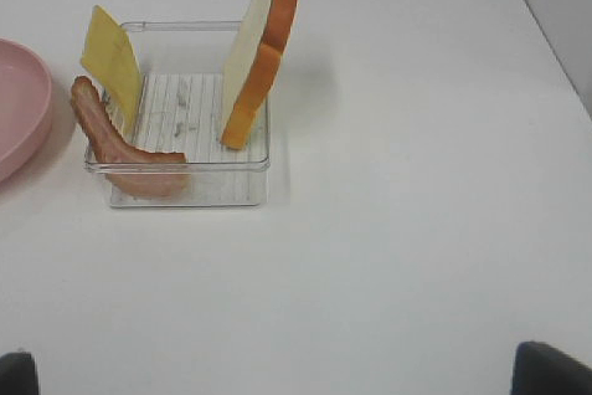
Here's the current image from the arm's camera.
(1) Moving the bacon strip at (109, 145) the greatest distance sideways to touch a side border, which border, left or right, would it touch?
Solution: right
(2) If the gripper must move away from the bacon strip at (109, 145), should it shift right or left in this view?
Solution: right
